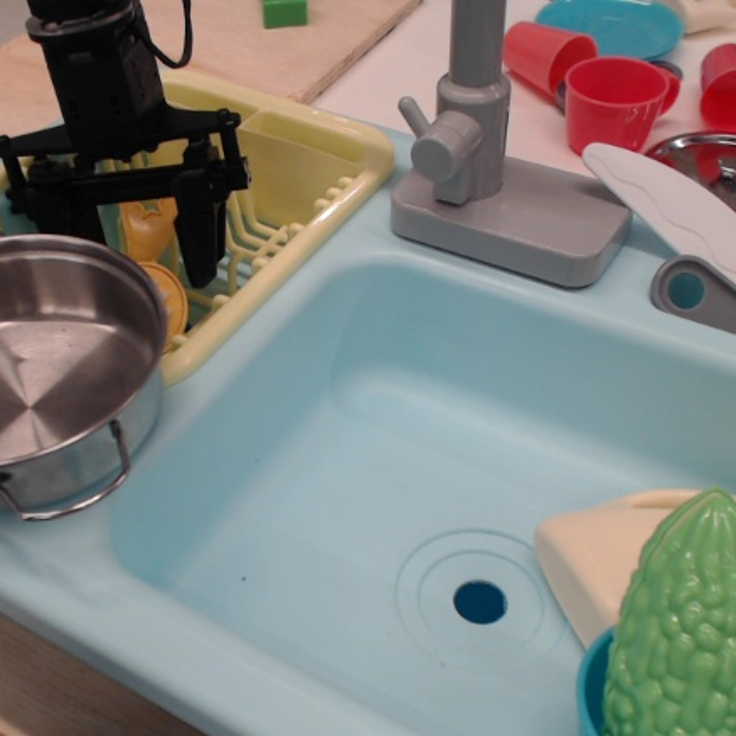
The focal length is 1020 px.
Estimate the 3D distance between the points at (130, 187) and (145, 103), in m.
0.034
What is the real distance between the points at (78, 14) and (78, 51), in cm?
1.3
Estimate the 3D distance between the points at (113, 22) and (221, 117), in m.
0.053
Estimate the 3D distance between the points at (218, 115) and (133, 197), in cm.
4.8
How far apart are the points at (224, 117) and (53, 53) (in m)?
0.067
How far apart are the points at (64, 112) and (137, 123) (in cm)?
2.8
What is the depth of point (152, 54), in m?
0.417
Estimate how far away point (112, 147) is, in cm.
39.6
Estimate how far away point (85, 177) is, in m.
0.419
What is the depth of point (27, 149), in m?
0.407
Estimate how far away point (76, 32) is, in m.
0.367
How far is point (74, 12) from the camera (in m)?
0.371
